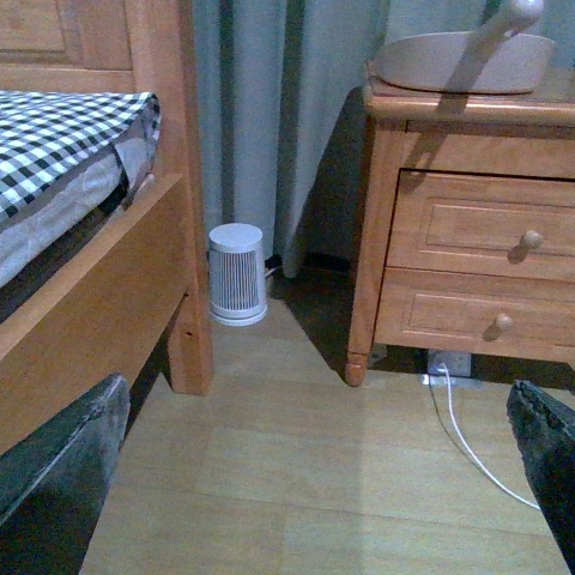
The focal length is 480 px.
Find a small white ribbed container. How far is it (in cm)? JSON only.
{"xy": [236, 256], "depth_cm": 93.3}
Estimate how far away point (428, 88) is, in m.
0.602
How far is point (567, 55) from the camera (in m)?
0.799
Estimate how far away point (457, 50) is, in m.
0.576
